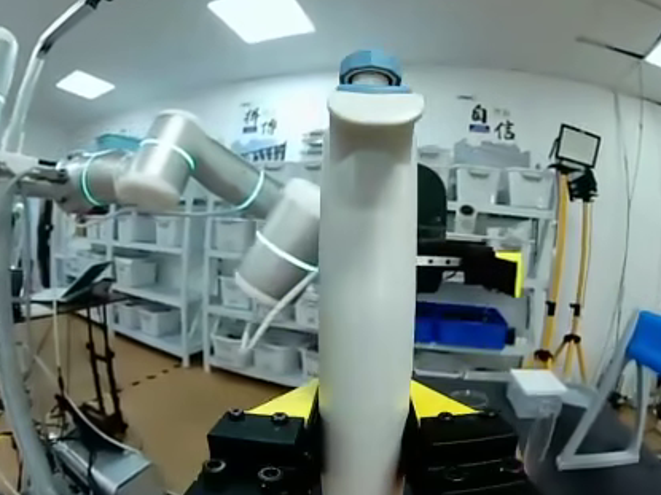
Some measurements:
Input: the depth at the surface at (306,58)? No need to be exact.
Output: It's roughly 2.6 m from the lens.
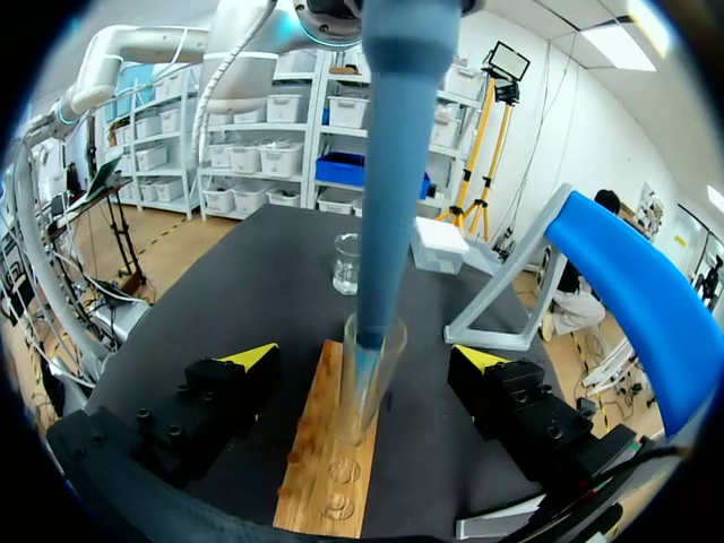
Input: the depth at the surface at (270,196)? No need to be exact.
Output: It's roughly 1.9 m from the lens.
